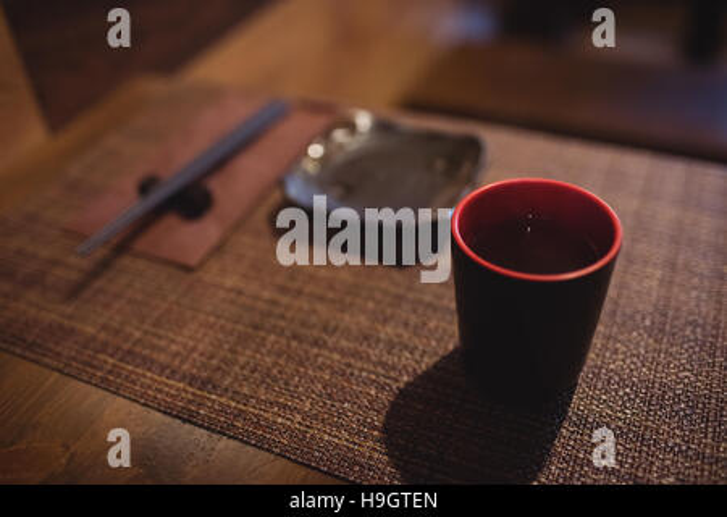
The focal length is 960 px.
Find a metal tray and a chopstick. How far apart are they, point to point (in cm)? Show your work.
Metal tray: at (385, 165), depth ≈ 56.8 cm
Chopstick: at (189, 173), depth ≈ 56.4 cm
Gap across the image ≈ 11.5 cm
Depth gap = 56.8 − 56.4 = 0.4 cm
Straight-line distance = √(gap across the image² + depth gap²) = √(11.5² + 0.4²) = 11.5 cm
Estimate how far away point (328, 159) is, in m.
0.578
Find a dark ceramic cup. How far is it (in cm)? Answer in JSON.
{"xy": [525, 304], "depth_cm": 39.9}
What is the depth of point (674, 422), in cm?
43.4
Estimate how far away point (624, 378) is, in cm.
45.2
